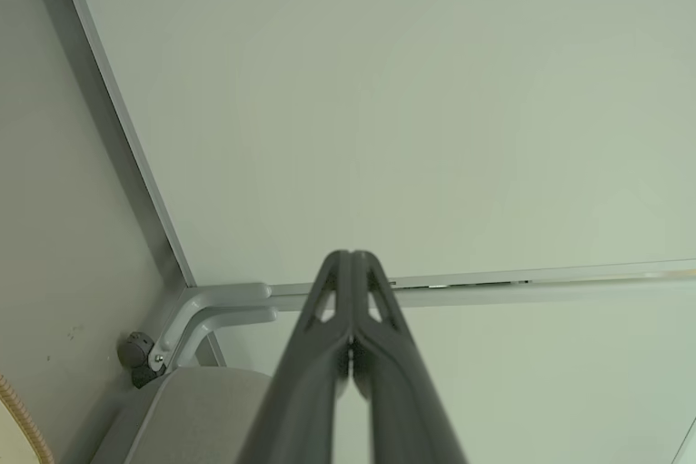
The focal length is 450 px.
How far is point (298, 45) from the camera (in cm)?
66.3
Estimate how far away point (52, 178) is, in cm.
66.8
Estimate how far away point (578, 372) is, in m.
1.017
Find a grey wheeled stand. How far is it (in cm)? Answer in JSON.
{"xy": [213, 307], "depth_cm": 97.1}
